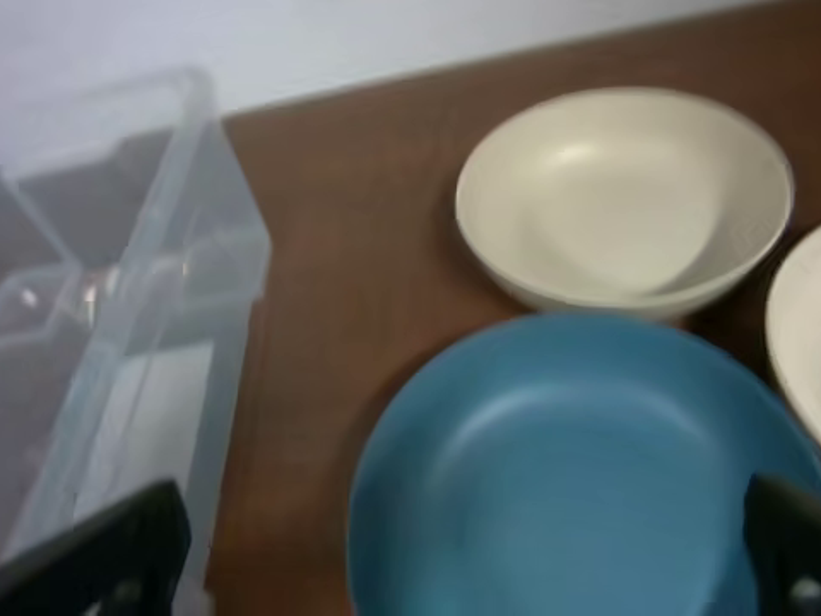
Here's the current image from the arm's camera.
**Question:** Where is the blue plate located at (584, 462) left-right relative to the gripper fingers, and how far? In centimetres, please.
**Answer:** Right: 6.8 centimeters

**Question:** How far forward is the blue plate, measured from the fingertips along where the gripper points? In centimetres, please.
**Answer:** 15.9 centimeters

